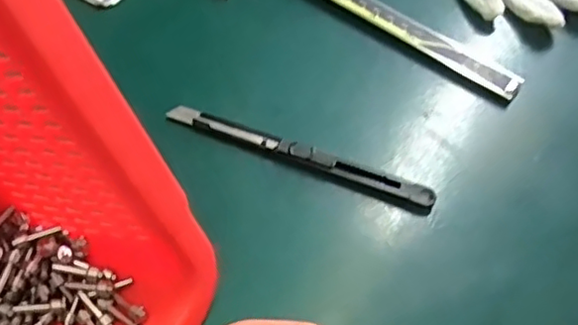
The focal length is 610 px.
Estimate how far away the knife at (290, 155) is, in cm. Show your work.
Opposite edges: (170, 111), (435, 204)
True size across the line of sight: about 15.2 cm
Size in pixels = sqrt((435 - 170)^2 + (204 - 111)^2) = 281 px
Depth = focal length * true size / size in pixels = 610 * 15.2 / 281 = 33.0 cm
